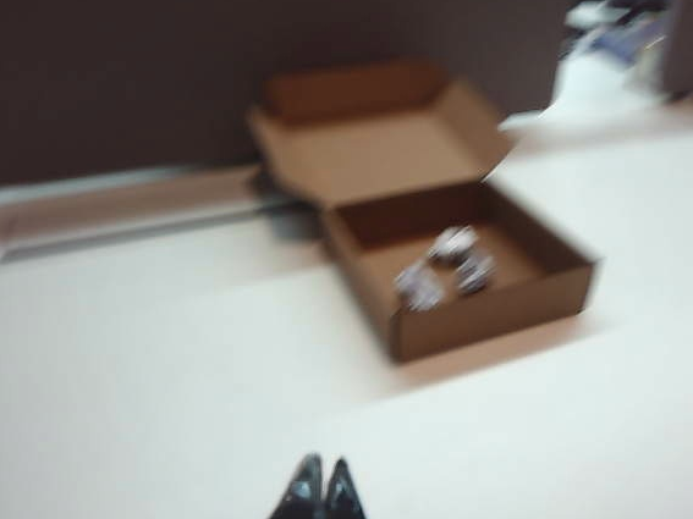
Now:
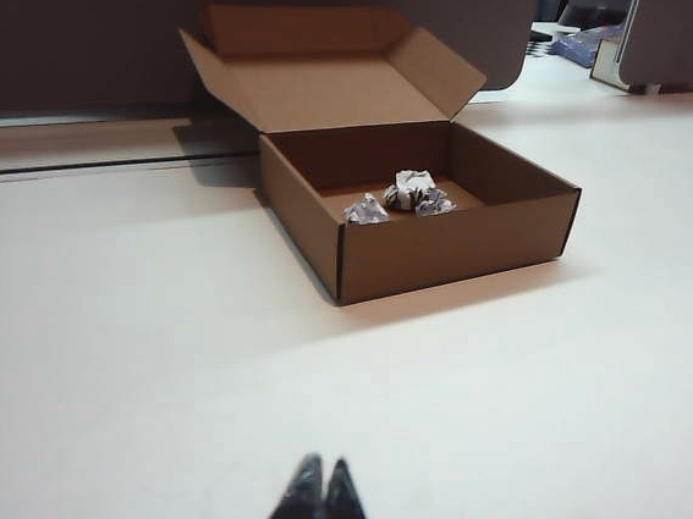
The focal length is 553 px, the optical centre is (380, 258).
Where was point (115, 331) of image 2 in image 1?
[227, 397]
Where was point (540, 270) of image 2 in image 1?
[567, 325]
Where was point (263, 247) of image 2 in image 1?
[332, 309]
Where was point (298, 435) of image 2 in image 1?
[371, 488]
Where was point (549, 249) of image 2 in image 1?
[574, 305]
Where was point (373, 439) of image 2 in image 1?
[426, 491]
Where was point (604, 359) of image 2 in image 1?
[615, 415]
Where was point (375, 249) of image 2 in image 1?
[424, 325]
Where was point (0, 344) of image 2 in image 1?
[146, 412]
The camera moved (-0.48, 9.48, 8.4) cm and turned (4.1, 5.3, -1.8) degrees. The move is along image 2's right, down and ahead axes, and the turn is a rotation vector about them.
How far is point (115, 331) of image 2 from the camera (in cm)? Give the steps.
In image 1: (227, 397)
Lens distortion: small
Corrected for the turn = (227, 397) rotated by (-4.1, -5.3, 1.8) degrees = (161, 439)
Parallax in y = 439 - 331 = 108 px
Pixels from centre = 439 - 258 = 181 px
Depth = (focal length * move down - pixels from centre * move ahead) / parallax = (553 * 9.48 - 181 * 8.4) / 108 = (5242.44 - 1520.4) / 108 = 3722.04 / 108 = 34.5 cm
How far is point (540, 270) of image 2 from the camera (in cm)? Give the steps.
In image 1: (567, 325)
Lens distortion: small
Corrected for the turn = (567, 325) rotated by (-4.1, -5.3, 1.8) degrees = (511, 368)
Parallax in y = 368 - 270 = 98 px
Pixels from centre = 368 - 258 = 110 px
Depth = (focal length * move down - pixels from centre * move ahead) / parallax = (553 * 9.48 - 110 * 8.4) / 98 = (5242.44 - 924) / 98 = 4318.44 / 98 = 44.1 cm
